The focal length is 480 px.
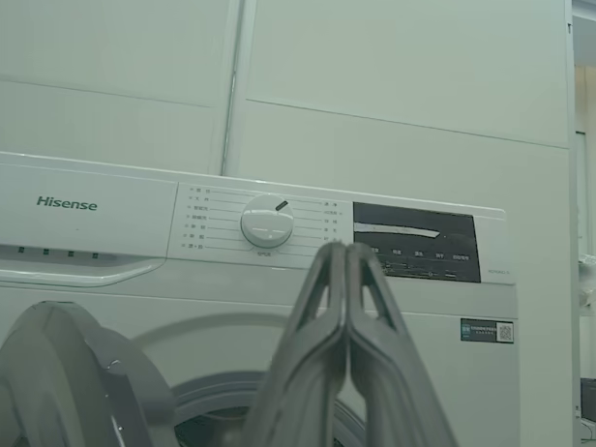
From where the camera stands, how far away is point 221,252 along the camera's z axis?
0.406 meters

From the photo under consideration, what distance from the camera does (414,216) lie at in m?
0.428

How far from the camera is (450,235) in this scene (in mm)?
441

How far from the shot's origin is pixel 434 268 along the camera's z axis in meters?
0.446

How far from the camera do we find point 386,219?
420mm

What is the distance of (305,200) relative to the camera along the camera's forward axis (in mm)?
399

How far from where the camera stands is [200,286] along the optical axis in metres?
0.411
